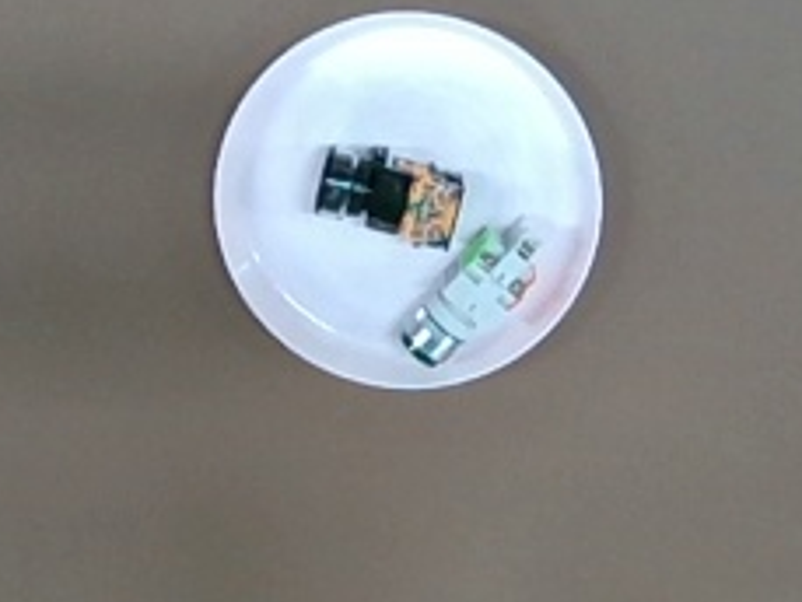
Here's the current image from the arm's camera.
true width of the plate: 0.184 meters.
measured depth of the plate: 0.643 meters.
